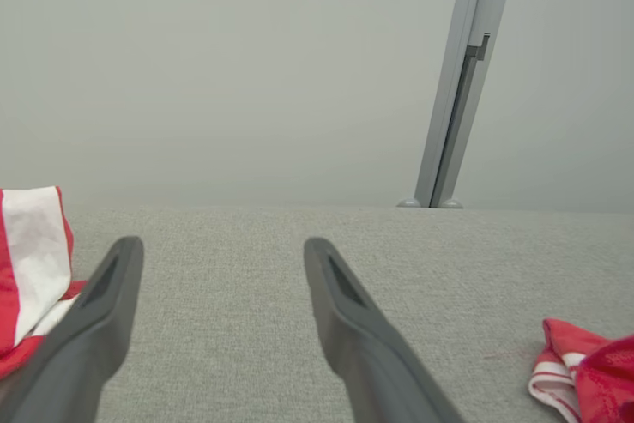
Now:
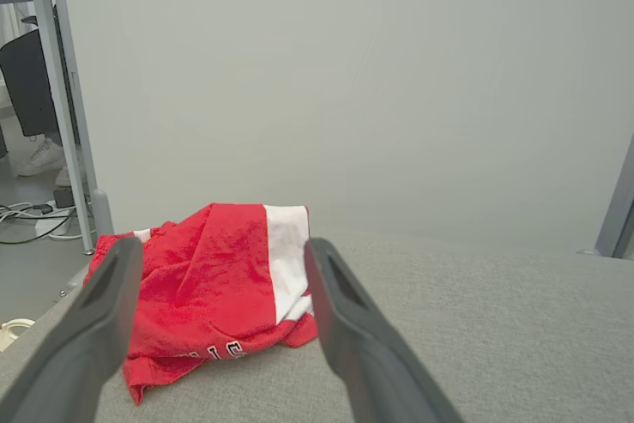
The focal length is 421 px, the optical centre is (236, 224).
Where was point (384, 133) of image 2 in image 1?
[212, 98]
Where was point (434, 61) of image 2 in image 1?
[251, 17]
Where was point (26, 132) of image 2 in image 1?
out of view
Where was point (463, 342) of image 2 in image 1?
[252, 326]
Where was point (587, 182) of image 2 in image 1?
[403, 135]
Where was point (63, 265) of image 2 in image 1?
out of view
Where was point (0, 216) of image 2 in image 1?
out of view
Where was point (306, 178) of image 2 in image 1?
[138, 153]
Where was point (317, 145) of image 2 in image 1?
[143, 115]
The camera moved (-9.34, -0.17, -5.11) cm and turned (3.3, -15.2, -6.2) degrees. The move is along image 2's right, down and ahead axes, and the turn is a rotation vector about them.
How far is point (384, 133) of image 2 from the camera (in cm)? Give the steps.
Same point in image 1: (212, 98)
Lens distortion: small
Corrected for the turn = (212, 98) rotated by (-3.3, 15.2, 6.2) degrees = (337, 126)
Disparity in x = 337 - 384 = -47 px
Pixels from centre = 337 - 236 = 101 px
Depth = (focal length × move right - pixels from centre × move ahead) / disparity = (421 × (-9.34) - 101 × (-5.11)) / (-47) = (-3932.14 - (-516.11)) / (-47) = -3416.03 / (-47) = 72.7 cm
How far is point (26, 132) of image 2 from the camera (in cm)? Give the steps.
Same point in image 1: out of view, so can't triangulate
Depth by eye ≈ 178.2 cm
